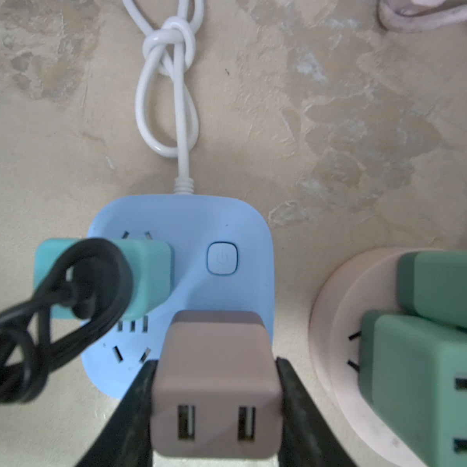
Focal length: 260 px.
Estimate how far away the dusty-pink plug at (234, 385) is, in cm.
7.5
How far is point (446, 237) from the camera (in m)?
0.16
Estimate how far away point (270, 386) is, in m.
0.07
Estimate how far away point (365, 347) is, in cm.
12.3
